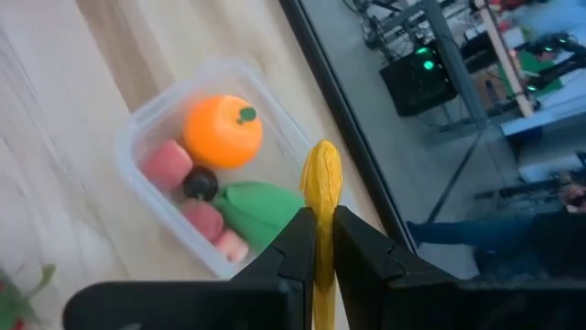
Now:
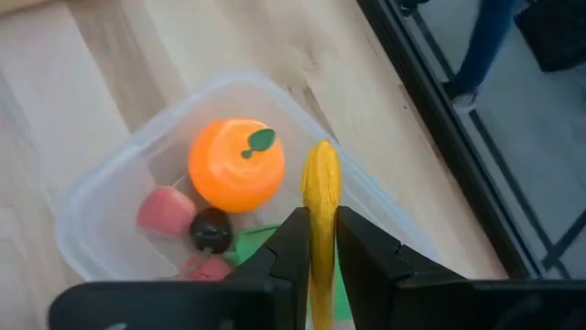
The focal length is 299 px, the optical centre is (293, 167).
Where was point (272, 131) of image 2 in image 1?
[254, 108]
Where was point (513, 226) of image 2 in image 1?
[393, 203]
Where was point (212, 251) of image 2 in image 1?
[204, 198]
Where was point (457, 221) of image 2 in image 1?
[359, 199]
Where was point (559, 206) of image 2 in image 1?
[410, 219]
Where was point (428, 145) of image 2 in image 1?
[341, 143]
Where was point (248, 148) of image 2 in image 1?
[239, 117]
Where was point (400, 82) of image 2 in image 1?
[321, 96]
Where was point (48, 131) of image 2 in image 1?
[47, 85]
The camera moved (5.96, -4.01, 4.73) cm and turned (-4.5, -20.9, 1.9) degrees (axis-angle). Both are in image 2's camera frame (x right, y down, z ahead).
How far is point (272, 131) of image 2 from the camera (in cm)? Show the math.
Same point in image 1: (254, 108)
Lens distortion: small
Without the rotation = (254, 108) rotated by (4.5, 20.9, -1.9) degrees = (362, 81)
Parallax in x = 362 − 272 = 90 px
Pixels from centre = 362 − 293 = 69 px
Depth = (focal length × move right − pixels from centre × move ahead) / parallax = (299 × 5.96 − 69 × 4.73) / 90 = (1782.04 − 326.37) / 90 = 1455.67 / 90 = 16.2 cm
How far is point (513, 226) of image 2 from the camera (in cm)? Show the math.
Same point in image 1: (393, 203)
Lens distortion: small
Without the rotation = (393, 203) rotated by (4.5, 20.9, -1.9) degrees = (538, 178)
Parallax in y = 178 − 226 = -48 px
Pixels from centre = 178 − 167 = 11 px
Depth = (focal length × move down − pixels from centre × move ahead) / parallax = (299 × (-4.01) − 11 × 4.73) / (-48) = (-1198.99 − 52.03) / (-48) = -1251.02 / (-48) = 26.1 cm
